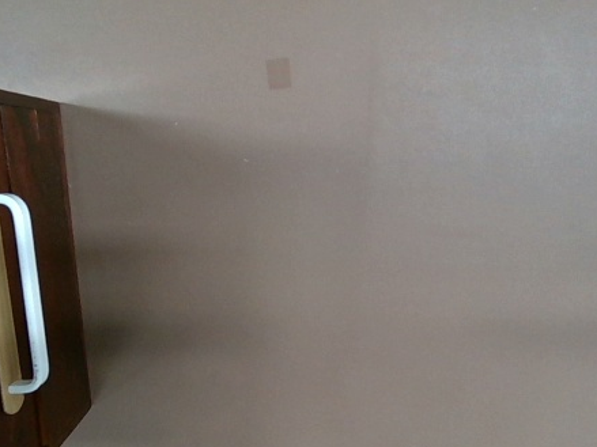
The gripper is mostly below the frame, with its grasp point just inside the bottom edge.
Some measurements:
Prompt: From the tips of the fingers, how far forward along the approach axis is the handle at (30, 291), in cm? A rough figure will do. Return JSON.
Response: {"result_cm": 29}

Prompt: Which way must you shift to be aligned with the handle at (30, 291): left or right? Return JSON.
Response: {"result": "left"}

